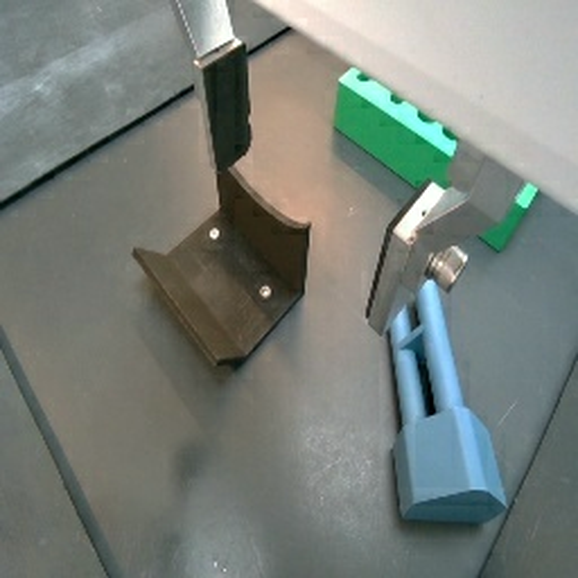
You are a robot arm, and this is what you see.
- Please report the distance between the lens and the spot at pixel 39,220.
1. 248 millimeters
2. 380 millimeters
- 2. 380 millimeters
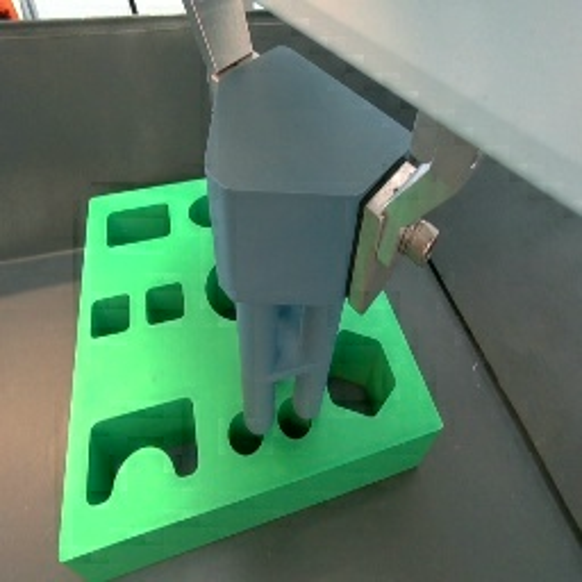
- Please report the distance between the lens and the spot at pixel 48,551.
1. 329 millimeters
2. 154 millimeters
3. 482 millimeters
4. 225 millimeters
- 4. 225 millimeters
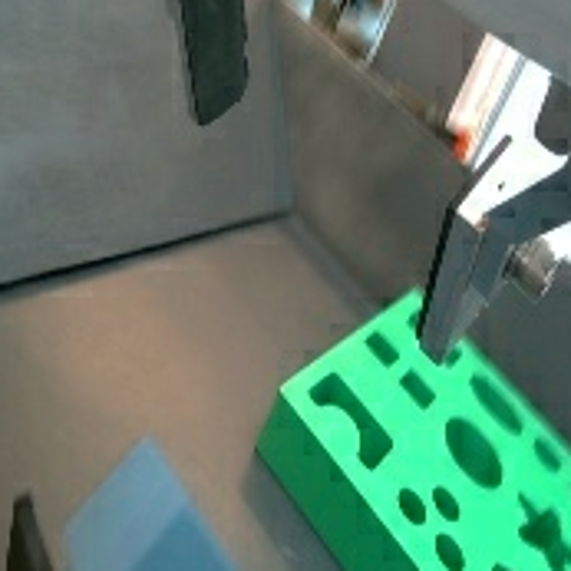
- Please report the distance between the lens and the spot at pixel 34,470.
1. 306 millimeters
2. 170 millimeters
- 1. 306 millimeters
